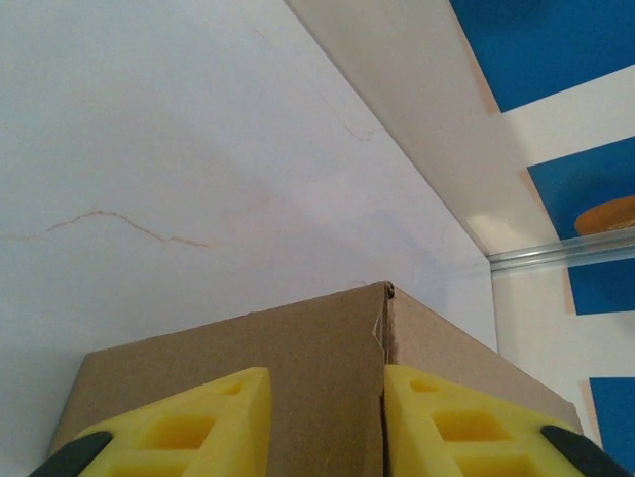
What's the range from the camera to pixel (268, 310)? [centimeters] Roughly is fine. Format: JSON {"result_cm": 13}
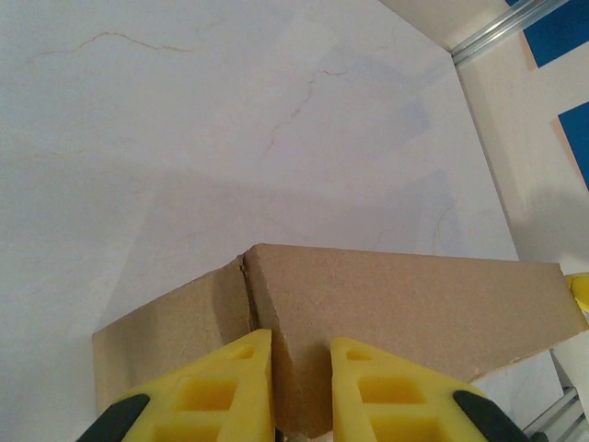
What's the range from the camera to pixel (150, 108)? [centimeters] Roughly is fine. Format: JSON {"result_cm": 27}
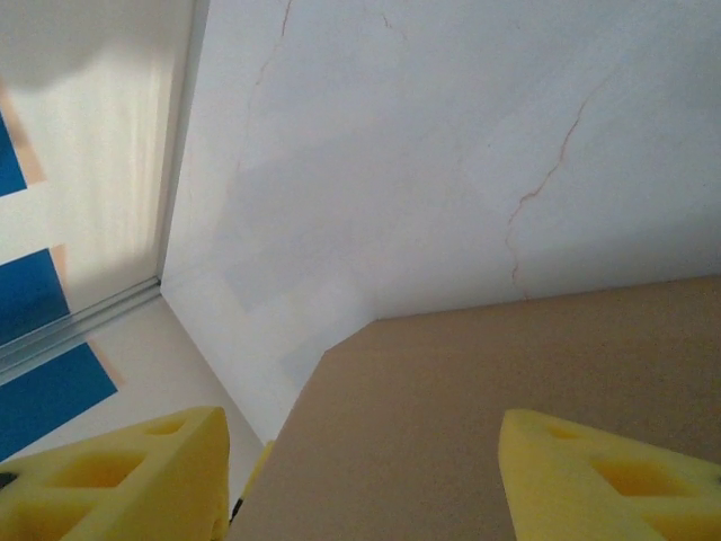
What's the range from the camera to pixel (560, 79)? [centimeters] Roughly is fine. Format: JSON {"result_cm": 16}
